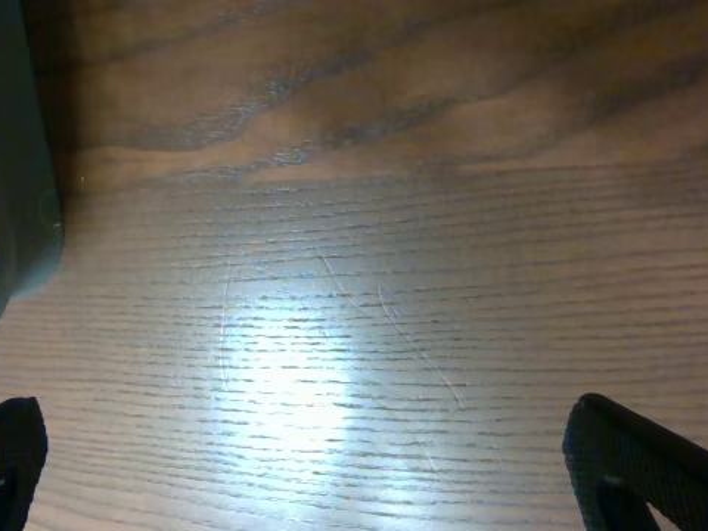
How far from the camera would you say the spot at pixel [303, 254] is? Tell me briefly.
Somewhere near 18.0 centimeters.
How far from the camera would you say the spot at pixel [524, 332] is? Tell me briefly.
Somewhere near 17.3 centimeters.
How far from the camera would you say the spot at pixel [260, 145] is? Tell me briefly.
Somewhere near 17.2 centimeters.
How far from the camera would you say the spot at pixel [581, 168] is? Tell me briefly.
Somewhere near 15.7 centimeters.
